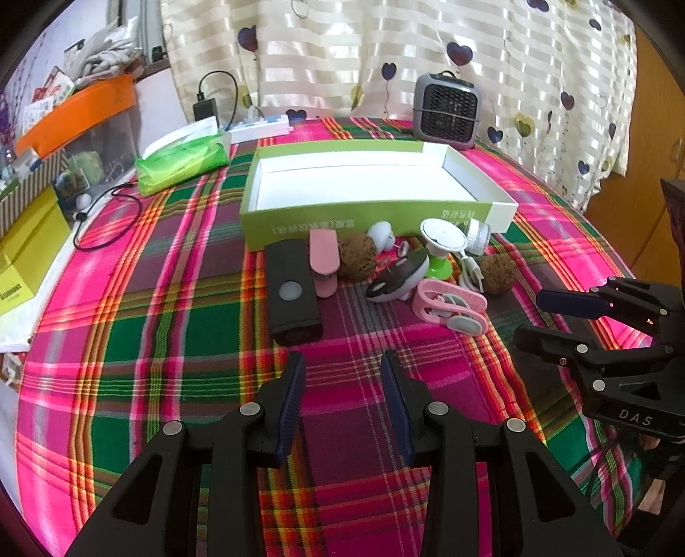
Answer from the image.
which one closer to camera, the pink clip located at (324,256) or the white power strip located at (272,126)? the pink clip
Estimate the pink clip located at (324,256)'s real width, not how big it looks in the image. 0.7 in
